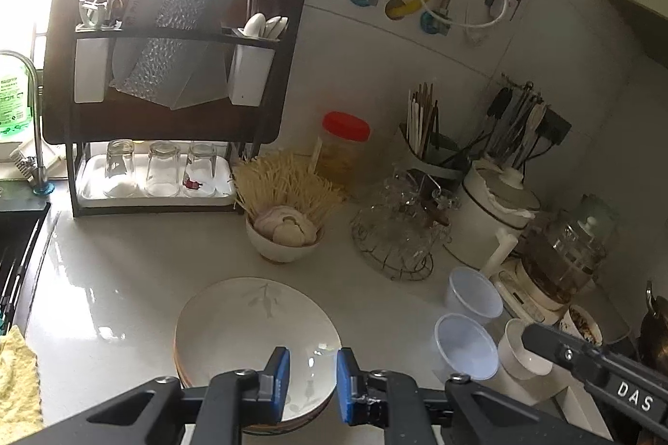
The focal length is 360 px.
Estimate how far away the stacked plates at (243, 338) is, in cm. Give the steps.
Actual size ≈ 19.1 cm
Edge pixels: (186, 303), (332, 393)
Size in pixels = √((332 − 186)² + (393 − 303)²) = 172 px
Distance = focal length × actual size ÷ size in pixels = 360 × 19.1 ÷ 172 = 40.0 cm
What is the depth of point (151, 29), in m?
0.33
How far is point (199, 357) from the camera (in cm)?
38.3
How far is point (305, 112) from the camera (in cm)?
65.2
